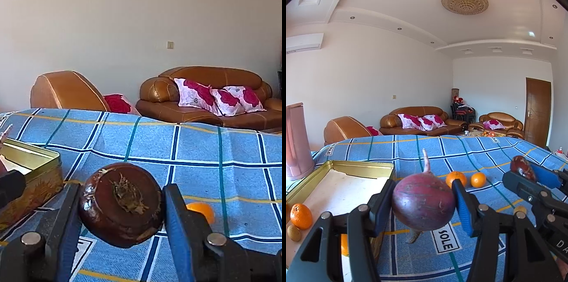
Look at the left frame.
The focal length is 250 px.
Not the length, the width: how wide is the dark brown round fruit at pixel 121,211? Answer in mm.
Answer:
38 millimeters
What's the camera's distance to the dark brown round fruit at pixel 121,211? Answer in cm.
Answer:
10.1 centimeters
